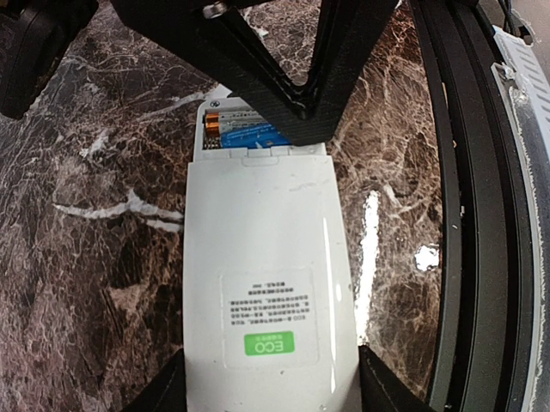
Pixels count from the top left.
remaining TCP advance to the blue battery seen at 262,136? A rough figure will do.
Roughly 5 cm.
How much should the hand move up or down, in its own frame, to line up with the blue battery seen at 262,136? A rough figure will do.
7 cm up.
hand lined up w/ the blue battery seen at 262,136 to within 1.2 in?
no
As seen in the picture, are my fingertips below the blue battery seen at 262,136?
Yes.
